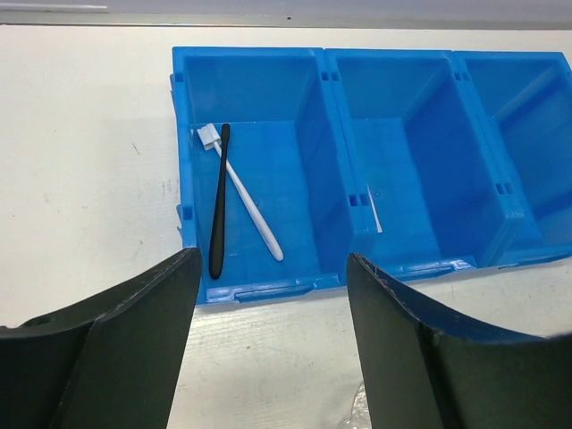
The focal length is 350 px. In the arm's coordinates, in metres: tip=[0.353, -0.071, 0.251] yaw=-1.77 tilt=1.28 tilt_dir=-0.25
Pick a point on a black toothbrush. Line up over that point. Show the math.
Black toothbrush: pixel (217, 236)
Spot straight below the gripper: (244, 319)
Error right in the picture ≈ -0.033 m
Error up in the picture ≈ 0.083 m
Picture right, in the arm's axes = (cos(yaw), sin(yaw)) = (cos(-1.77), sin(-1.77)) = (-0.198, -0.980)
Picture up, in the arm's axes = (-sin(yaw), cos(yaw)) = (0.980, -0.198)
Move = error right × picture right + error up × picture up = -0.033 × (-0.198, -0.980) + 0.083 × (0.980, -0.198) = (0.088, 0.016) m
Goal = tip + move = (0.353, -0.071) + (0.088, 0.016) = (0.441, -0.055) m
Distance to move = √(0.088² + 0.016²) = 0.089 m
Lined up to begin with (within 0.02 m)? 0.089 ≥ 0.02, so no
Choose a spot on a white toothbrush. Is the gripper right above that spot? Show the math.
White toothbrush: pixel (209, 136)
Spot straight below the gripper: (244, 319)
Error right in the picture ≈ -0.053 m
Error up in the picture ≈ 0.202 m
Picture right, in the arm's axes = (cos(yaw), sin(yaw)) = (cos(-1.77), sin(-1.77)) = (-0.198, -0.980)
Picture up, in the arm's axes = (-sin(yaw), cos(yaw)) = (0.980, -0.198)
Move = error right × picture right + error up × picture up = -0.053 × (-0.198, -0.980) + 0.202 × (0.980, -0.198) = (0.208, 0.012) m
Goal = tip + move = (0.353, -0.071) + (0.208, 0.012) = (0.561, -0.059) m
Distance to move = √(0.208² + 0.012²) = 0.208 m
Lined up (within 0.02 m)? 0.208 ≥ 0.02, so no
